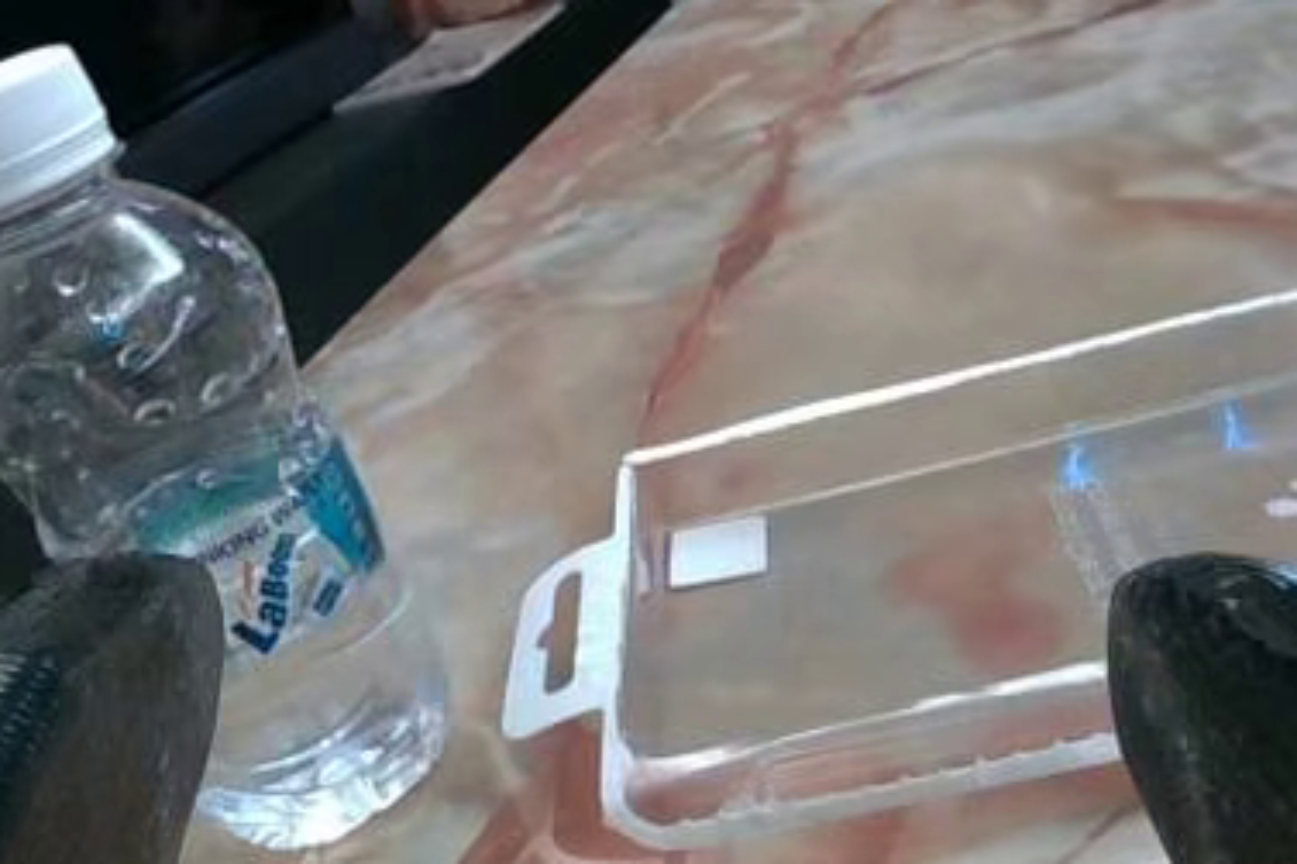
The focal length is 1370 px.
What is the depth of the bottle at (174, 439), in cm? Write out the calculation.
Physical size ≈ 4.4 cm
Opposite edges: (40, 525), (293, 365)
Size in the image = √((293 - 40)² + (525 - 365)²) = 299 px
Depth = focal length · physical size / size in the image = 1370 · 4.4 / 299 = 20.2 cm
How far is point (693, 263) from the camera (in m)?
0.401
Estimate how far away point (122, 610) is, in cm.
8.3
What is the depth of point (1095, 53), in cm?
43.7
